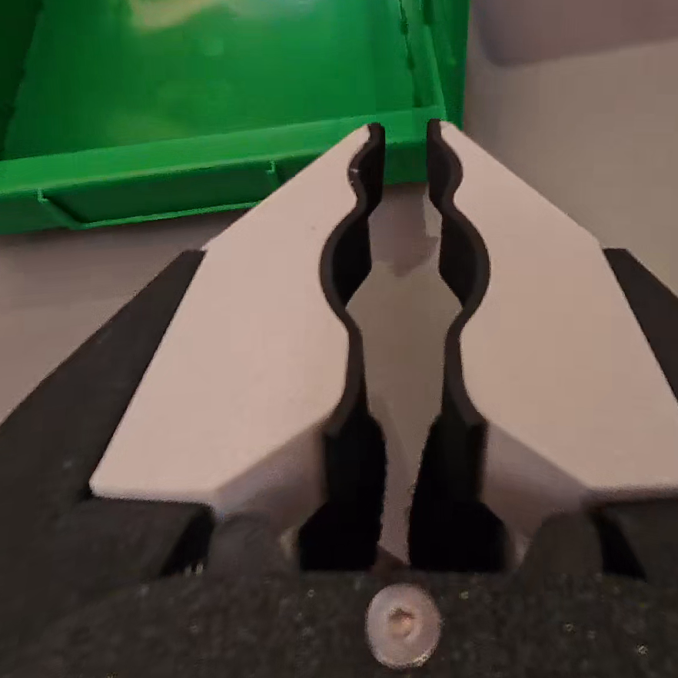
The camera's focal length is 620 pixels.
Question: how much behind the spot at pixel (540, 417) is the spot at pixel (350, 71)
Give it in meters. Answer in JSON.
Answer: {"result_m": 0.194}

Question: Tell me how far into the scene the spot at pixel (167, 412) sits, measured from the camera. Give it in meters. Answer in JSON.
Answer: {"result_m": 0.078}

Question: Would you say the spot at pixel (242, 339) sits under 0.067 metres away from the camera? Answer in JSON.
Answer: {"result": false}

Question: Is the spot at pixel (500, 74) more than 0.1 metres from where the picture was taken? Answer in JSON.
Answer: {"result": true}

Question: Is the spot at pixel (275, 353) more remote from the camera than the spot at pixel (623, 209)? Answer in JSON.
Answer: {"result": false}

Question: How far apart, point to point, are the spot at pixel (275, 353) and the spot at pixel (540, 417), in meters? Answer in JSON.
Answer: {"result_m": 0.033}

